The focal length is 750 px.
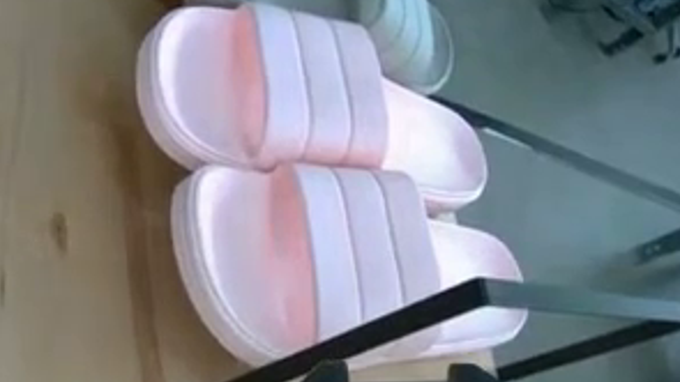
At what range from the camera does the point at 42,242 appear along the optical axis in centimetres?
35.5

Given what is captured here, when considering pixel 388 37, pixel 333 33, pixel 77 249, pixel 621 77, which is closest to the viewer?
pixel 77 249

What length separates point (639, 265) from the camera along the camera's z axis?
9.558ft

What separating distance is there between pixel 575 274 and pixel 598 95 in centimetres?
115.0

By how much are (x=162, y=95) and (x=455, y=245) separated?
0.20 m

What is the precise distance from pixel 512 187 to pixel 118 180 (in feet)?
7.22

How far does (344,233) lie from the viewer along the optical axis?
36.1 centimetres

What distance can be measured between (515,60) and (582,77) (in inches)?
21.68

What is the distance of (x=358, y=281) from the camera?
14.05 inches

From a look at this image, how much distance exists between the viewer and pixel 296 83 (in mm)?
389

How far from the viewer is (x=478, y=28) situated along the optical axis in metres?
2.84

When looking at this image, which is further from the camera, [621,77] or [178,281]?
[621,77]

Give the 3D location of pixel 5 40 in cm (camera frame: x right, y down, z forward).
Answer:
(-17.1, -7.6, 39.4)

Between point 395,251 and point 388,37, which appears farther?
point 388,37

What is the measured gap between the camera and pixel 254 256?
1.159ft

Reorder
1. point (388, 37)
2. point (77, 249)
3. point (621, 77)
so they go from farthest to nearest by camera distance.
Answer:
point (621, 77)
point (388, 37)
point (77, 249)

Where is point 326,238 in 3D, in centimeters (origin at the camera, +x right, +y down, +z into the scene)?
(-0.6, 2.3, 35.7)

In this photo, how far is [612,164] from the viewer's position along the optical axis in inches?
123.69

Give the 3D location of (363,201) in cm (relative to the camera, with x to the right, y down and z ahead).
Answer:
(1.1, 0.6, 37.2)

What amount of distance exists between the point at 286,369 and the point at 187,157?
0.11m

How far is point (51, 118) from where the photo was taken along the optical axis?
1.283 ft

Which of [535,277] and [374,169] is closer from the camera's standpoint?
[374,169]

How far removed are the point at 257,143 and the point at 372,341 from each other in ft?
0.41
